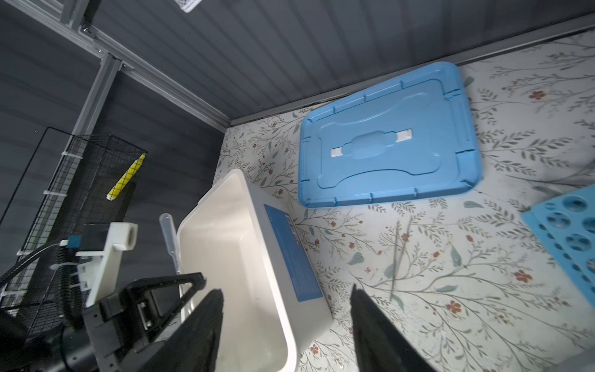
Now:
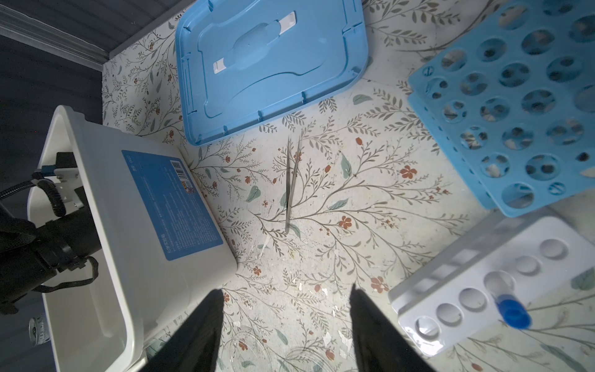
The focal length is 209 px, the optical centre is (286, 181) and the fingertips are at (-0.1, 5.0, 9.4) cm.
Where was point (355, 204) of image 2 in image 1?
[465, 292]
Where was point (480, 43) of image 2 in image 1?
out of view
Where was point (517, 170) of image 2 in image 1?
out of view
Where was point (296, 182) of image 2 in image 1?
[402, 258]
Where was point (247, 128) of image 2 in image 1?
[357, 204]
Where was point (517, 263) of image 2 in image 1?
out of view
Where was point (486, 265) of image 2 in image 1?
out of view
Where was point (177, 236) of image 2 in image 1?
[300, 282]
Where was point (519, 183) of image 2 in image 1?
out of view
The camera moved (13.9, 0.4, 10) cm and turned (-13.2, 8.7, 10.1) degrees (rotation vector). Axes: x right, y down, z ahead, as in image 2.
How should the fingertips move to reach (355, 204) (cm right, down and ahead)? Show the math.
Match in image 1: (465, 292)
Lens distortion: small
Without the rotation = (465, 292) rotated by (13.2, -8.7, -10.1) degrees = (416, 204)
Shift in x = 416 - 355 = 61 px
Pixels from centre = 416 - 286 = 130 px
Depth = (focal length * move right - pixels from centre * move ahead) / shift = (209 * 13.9 - 130 * 10) / 61 = (2905.1 - 1300) / 61 = 1605.1 / 61 = 26.3 cm
Right of the camera = (x - centre x) * depth / focal length = (355 - 286) * 26.3 / 209 = 8.7 cm
Down from the camera = (y - centre y) * depth / focal length = (204 - 181) * 26.3 / 209 = 2.9 cm
Offset = (right, down, depth) - fingertips = (8.7, 2.9, 26.3) - (-0.1, 5.0, 9.4) = (8.8, -2.1, 16.9) cm
Between the fingers? no
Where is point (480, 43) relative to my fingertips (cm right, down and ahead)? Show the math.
Match in image 1: out of view, so can't triangulate
Estimated depth: about 15.9 cm
Right of the camera: about 14.9 cm
Down from the camera: about -9.8 cm
Offset = (right, down, depth) - fingertips = (14.9, -9.8, 15.9) - (-0.1, 5.0, 9.4) = (15.0, -14.8, 6.5) cm
Between the fingers? no
